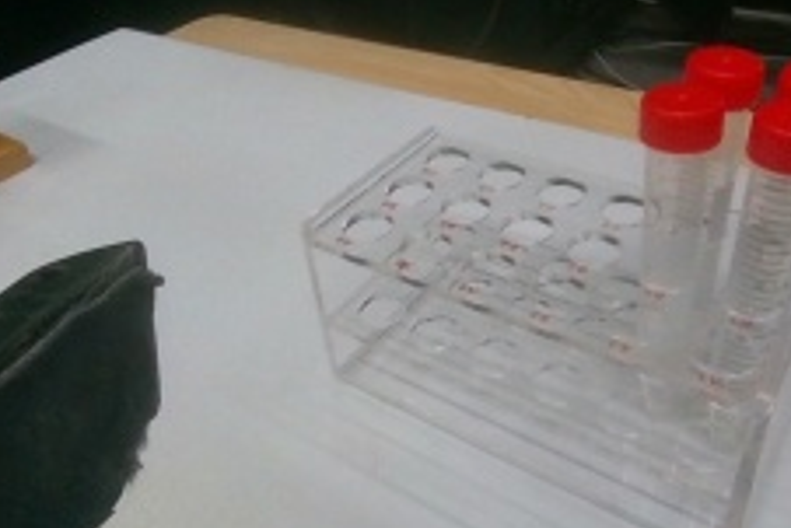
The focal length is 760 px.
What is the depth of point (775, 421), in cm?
26.3
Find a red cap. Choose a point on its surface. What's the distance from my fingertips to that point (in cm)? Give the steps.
Where the fingertips would meet: at (500, 273), depth ≈ 11.2 cm
Red cap: at (680, 106), depth ≈ 18.7 cm
Forward = object depth - fingertip depth = 18.7 - 11.2 = 7.5 cm
Right of the fingertips ≈ 5.0 cm
Down from the fingertips ≈ -3.7 cm
Straight-line distance = √(forward² + right² + down²) = √(7.5² + 5.0² + (-3.7)²) = 9.7 cm
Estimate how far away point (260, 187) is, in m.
0.420
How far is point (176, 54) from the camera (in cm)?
59.2
